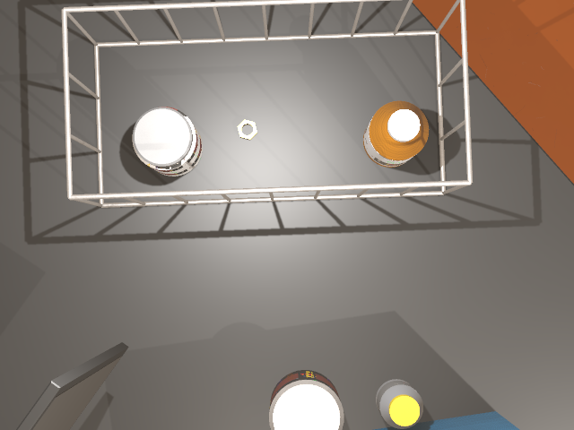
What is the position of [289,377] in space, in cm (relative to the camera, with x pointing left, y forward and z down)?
(-0.2, 127.1, 16.8)

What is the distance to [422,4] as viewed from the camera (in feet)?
6.941

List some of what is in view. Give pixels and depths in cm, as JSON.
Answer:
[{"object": "nut", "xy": [241, 126], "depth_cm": 131.4}]

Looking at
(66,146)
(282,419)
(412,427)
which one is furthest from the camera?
(412,427)

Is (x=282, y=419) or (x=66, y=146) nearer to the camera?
(x=66, y=146)

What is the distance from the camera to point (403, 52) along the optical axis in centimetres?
132.7

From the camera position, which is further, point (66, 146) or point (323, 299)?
point (323, 299)

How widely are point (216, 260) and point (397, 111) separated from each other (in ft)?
0.919

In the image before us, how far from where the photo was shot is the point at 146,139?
119.7 cm

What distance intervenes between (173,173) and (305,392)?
0.265m

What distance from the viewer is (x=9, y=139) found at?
52.12 inches

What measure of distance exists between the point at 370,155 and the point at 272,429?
1.002ft

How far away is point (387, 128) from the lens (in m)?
1.184

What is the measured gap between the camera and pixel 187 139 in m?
1.197

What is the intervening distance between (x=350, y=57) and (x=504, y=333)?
1.116ft

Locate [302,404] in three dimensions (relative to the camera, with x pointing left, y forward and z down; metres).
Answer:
(-0.015, 1.205, 0.186)

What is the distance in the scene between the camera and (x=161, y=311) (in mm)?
1318

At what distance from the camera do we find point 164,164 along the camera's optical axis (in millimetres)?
1197
